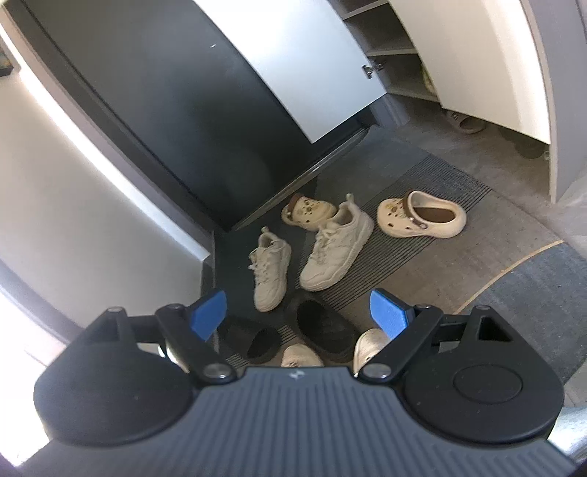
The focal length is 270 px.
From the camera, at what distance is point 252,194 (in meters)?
1.318

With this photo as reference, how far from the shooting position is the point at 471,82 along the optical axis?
1.574 feet

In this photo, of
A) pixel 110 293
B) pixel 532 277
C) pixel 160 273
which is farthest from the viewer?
pixel 160 273

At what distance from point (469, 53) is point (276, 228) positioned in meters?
0.929

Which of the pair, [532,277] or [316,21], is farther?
[316,21]

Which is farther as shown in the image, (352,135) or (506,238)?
(352,135)

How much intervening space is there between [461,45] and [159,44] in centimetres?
113.5

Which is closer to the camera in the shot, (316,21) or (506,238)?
(506,238)

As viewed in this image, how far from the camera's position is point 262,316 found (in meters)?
0.851

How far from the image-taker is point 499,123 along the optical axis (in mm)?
493

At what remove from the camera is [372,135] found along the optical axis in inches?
45.01

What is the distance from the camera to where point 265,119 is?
1.152 metres

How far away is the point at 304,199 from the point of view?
0.984 m

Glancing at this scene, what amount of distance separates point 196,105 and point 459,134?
1072 mm

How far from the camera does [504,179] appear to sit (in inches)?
23.44

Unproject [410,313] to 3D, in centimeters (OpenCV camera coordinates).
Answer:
(4.2, 3.1, 9.3)

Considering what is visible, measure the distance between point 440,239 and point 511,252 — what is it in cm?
19.4

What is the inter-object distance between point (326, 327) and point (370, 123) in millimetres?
915

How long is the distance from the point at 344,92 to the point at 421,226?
0.635 meters

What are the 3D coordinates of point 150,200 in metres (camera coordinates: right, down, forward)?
(-0.618, -0.129, 1.016)

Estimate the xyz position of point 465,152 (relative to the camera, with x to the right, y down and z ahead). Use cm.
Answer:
(54.3, -25.7, 74.8)

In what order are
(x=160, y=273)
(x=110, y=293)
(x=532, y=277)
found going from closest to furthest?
1. (x=532, y=277)
2. (x=110, y=293)
3. (x=160, y=273)

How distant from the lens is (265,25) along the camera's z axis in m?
0.769
